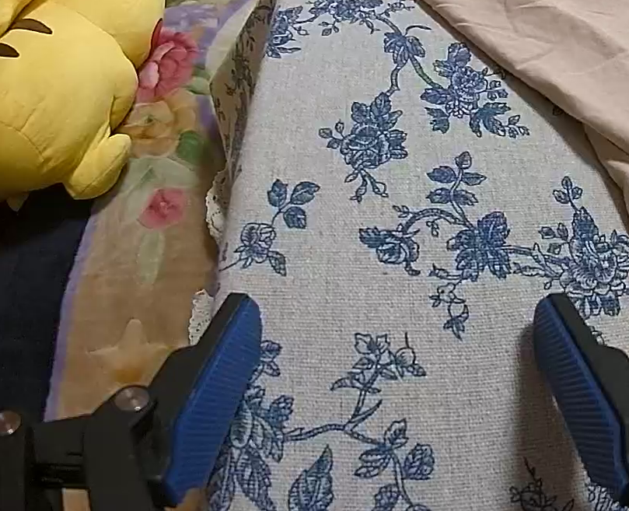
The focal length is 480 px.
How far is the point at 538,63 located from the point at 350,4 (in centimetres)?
9.9

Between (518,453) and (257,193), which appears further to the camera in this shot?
(257,193)

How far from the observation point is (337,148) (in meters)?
0.158

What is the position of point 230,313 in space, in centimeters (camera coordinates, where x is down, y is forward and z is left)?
(1.4, 11.2, 2.0)

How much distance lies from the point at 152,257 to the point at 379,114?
0.333 metres

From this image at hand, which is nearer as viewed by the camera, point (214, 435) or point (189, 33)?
point (214, 435)

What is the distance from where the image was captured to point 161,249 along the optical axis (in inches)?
17.51

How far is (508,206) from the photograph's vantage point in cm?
13.6

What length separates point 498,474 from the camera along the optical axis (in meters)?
0.098

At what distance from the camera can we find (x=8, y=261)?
460 millimetres

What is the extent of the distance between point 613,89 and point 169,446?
7.22 inches

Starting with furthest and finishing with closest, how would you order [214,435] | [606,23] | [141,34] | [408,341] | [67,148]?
[141,34] > [67,148] > [606,23] > [408,341] > [214,435]

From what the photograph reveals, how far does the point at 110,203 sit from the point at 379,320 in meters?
0.429

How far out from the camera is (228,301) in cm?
11.7

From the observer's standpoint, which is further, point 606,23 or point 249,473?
point 606,23

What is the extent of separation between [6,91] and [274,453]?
435 millimetres

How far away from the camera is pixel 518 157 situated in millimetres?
146

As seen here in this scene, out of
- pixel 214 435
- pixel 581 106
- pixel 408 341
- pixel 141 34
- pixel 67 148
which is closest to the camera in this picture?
pixel 214 435

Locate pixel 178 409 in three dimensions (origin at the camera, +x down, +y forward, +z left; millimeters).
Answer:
(28, 82, 25)

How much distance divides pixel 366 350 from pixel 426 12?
165mm

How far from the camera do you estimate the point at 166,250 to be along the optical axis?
0.443 metres

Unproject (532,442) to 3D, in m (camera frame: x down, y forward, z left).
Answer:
(0.047, 0.100, -0.050)

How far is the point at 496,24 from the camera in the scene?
7.10 inches
